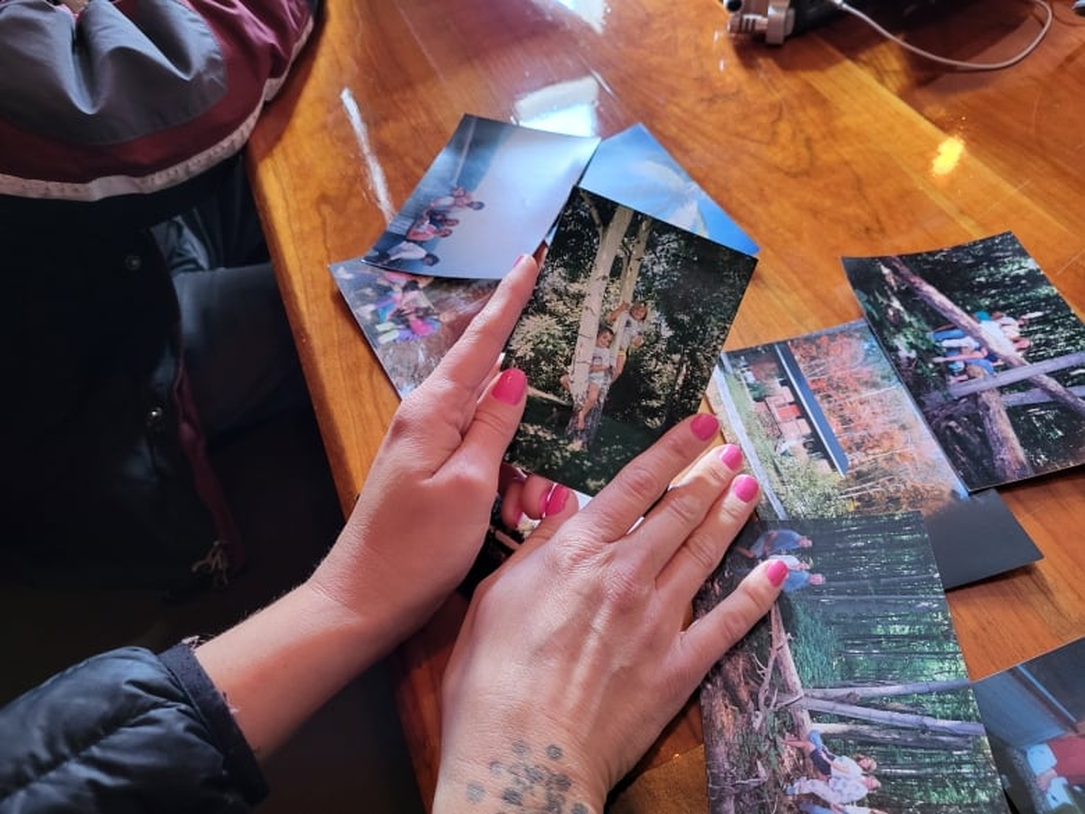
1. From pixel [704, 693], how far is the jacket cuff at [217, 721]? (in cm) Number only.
22.9
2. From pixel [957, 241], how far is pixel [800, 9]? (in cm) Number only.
22.2
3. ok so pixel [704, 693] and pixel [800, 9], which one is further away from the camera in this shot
pixel [800, 9]
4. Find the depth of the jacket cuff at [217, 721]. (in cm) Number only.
52.4
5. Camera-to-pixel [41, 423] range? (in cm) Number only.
73.5
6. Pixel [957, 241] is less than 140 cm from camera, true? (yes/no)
Yes
